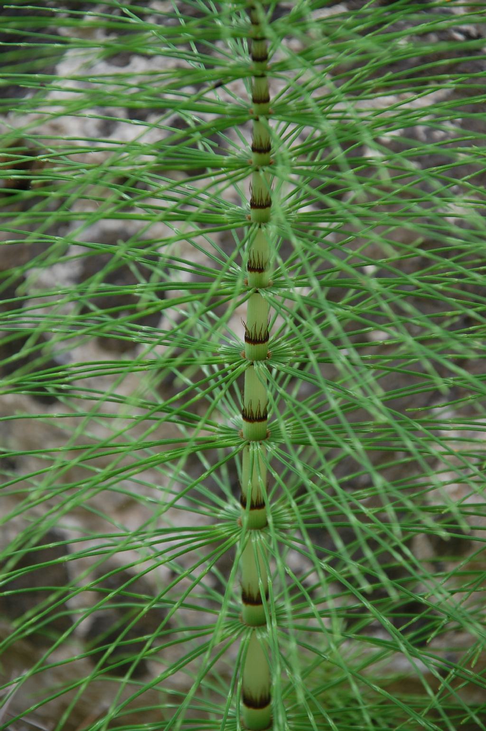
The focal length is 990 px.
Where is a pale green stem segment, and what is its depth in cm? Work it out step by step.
Location: (253, 583)
Opposite edges: (252, 536), (254, 626)
Size in pixels = √((254 - 252)² + (626 - 536)²) = 90 px
Real size ≈ 3.9 cm
Depth = focal length × real size / size in pixels = 990 × 3.9 / 90 = 42.9 cm
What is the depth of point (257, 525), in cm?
41.8
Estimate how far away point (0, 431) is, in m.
0.543
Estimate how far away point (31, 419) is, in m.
0.533
